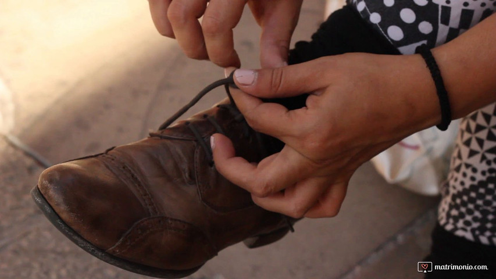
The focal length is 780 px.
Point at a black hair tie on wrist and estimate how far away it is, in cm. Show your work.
Position in the image: (438, 86)
Opposite edges: (424, 44), (447, 128)
Apparent size = sqrt((447 - 424)**2 + (128 - 44)**2) = 87 px
Physical size ~ 5.8 cm
Depth = focal length * physical size / apparent size = 780 * 5.8 / 87 = 52.0 cm
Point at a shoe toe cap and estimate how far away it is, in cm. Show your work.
Position in the image: (91, 200)
Opposite edges: (46, 170), (131, 226)
Apparent size = sqrt((131 - 46)**2 + (226 - 170)**2) = 102 px
Physical size ~ 7.2 cm
Depth = focal length * physical size / apparent size = 780 * 7.2 / 102 = 55.1 cm
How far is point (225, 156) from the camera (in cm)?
58.2
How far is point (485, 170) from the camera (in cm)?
60.4
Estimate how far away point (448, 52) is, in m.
0.518
